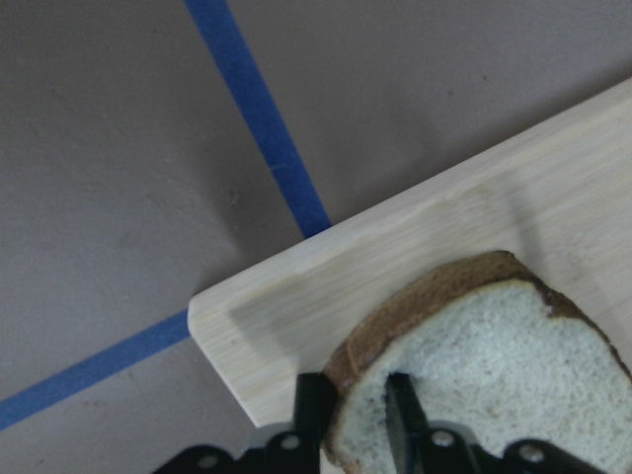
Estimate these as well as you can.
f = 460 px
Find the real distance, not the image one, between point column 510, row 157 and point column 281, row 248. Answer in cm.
7.7 cm.
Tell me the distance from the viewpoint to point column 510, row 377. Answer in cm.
15.0 cm.
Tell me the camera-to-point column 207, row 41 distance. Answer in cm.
12.4 cm.
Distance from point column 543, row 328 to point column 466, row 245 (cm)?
3.5 cm.
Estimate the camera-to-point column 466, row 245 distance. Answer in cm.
14.6 cm.
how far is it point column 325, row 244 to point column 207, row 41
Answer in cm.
6.7 cm.
